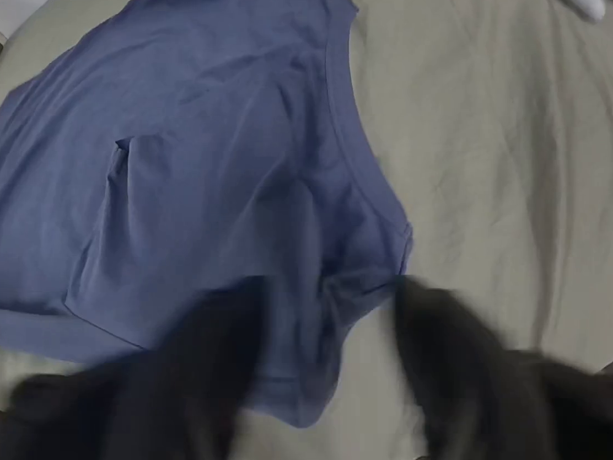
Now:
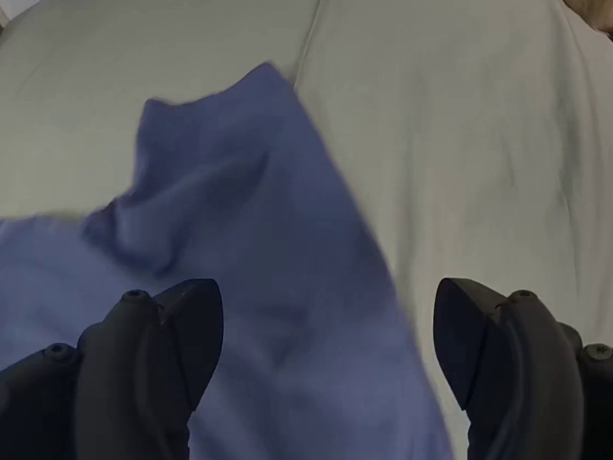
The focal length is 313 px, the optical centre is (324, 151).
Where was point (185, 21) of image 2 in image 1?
out of view
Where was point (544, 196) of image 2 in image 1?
out of view
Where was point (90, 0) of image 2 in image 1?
out of view
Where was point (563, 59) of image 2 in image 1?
out of view
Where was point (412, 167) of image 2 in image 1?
out of view
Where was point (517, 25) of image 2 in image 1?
out of view
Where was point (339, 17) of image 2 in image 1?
out of view
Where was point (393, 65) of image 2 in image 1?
out of view
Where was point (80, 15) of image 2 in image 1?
out of view
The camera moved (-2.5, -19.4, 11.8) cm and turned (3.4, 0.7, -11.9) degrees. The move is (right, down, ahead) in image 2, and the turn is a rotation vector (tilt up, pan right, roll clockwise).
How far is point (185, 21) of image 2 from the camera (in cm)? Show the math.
Match in image 1: out of view, so can't triangulate
Estimated depth ~ 35.6 cm
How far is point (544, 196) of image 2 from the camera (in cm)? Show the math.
Match in image 1: out of view, so can't triangulate
Estimated depth ~ 18.9 cm
